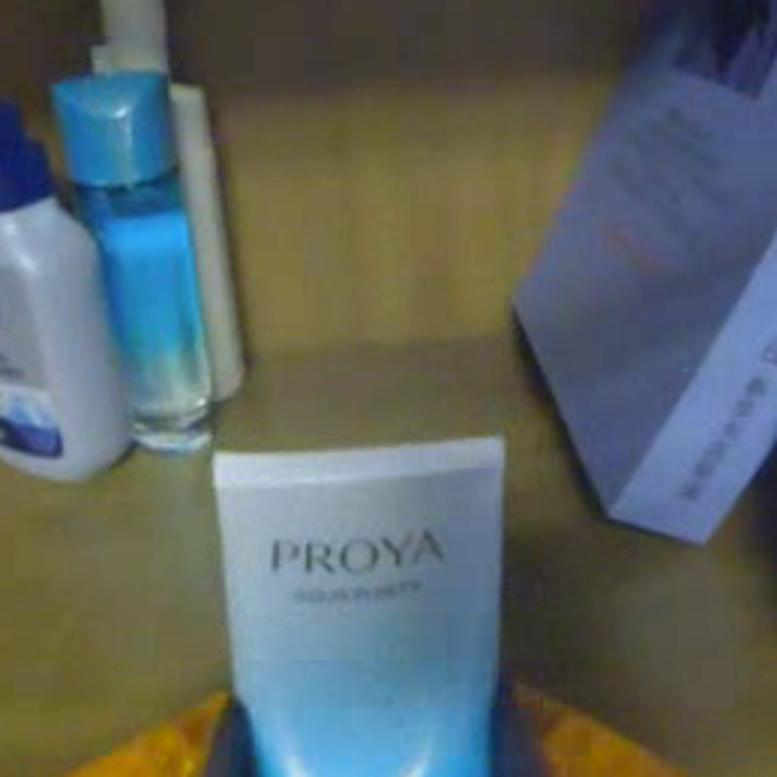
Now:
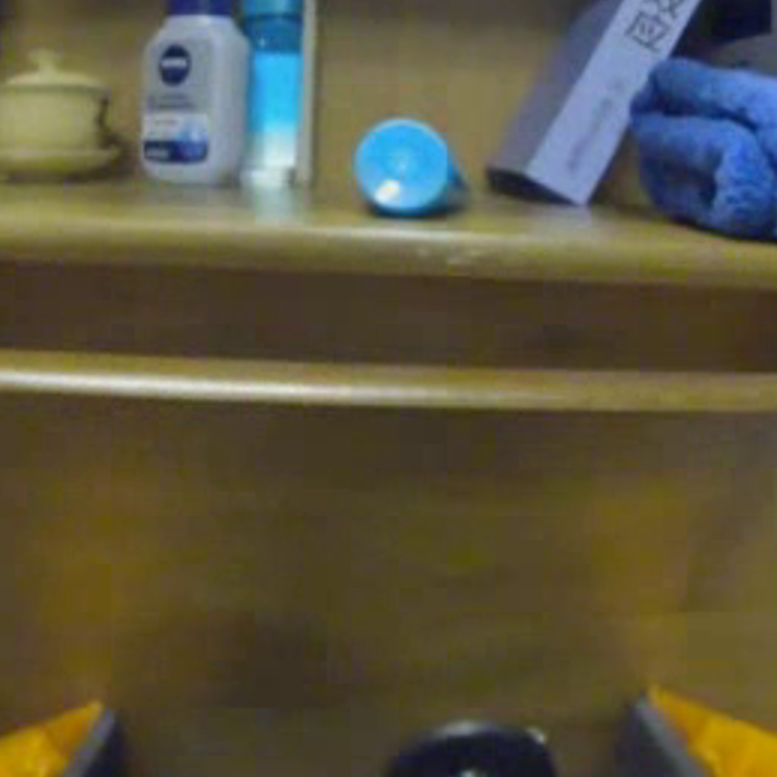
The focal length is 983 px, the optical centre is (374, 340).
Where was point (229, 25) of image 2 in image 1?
[49, 218]
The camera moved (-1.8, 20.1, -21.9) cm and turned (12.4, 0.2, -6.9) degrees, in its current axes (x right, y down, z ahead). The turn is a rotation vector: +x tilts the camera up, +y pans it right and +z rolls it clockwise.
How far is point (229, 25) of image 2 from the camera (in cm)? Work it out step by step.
Same point in image 1: (49, 218)
Lens distortion: too large to triangulate
Estimated depth: about 49.9 cm
